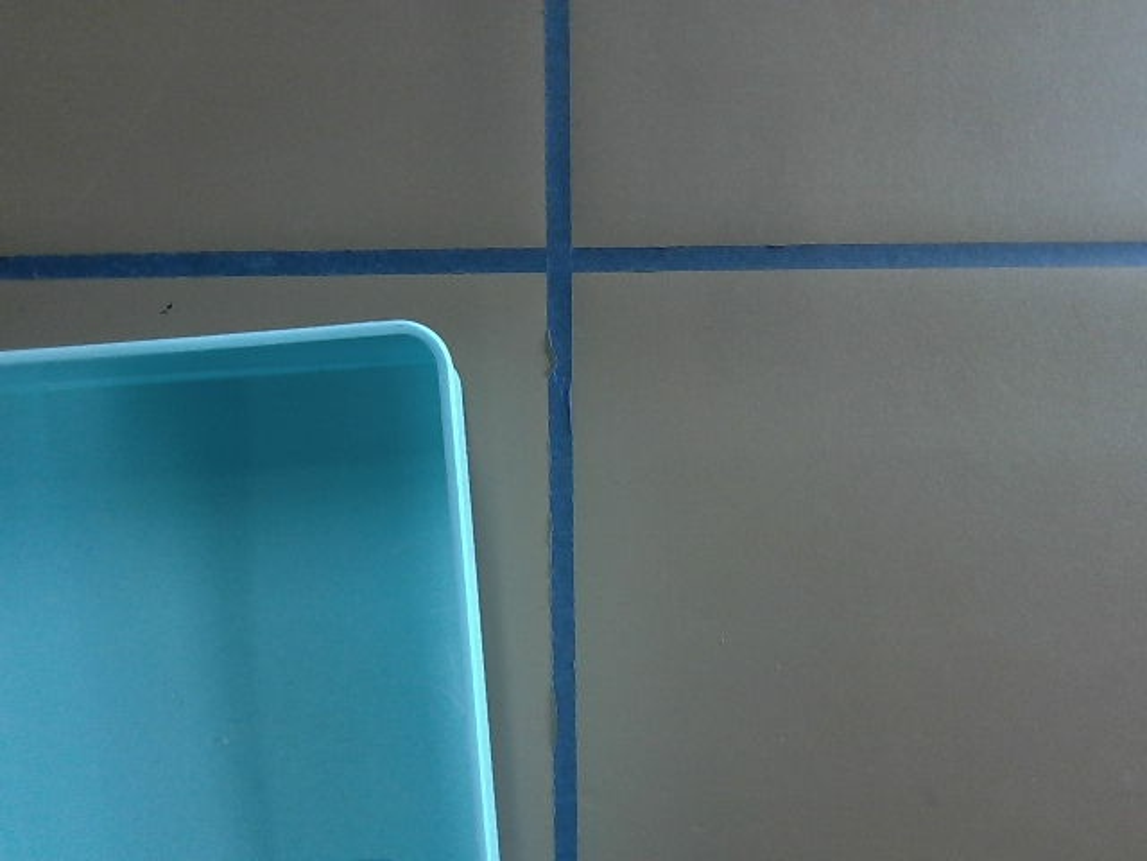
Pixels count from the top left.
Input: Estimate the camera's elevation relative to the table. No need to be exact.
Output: The camera is at 14 inches.
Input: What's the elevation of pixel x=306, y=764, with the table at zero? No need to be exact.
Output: Its height is 0 inches.
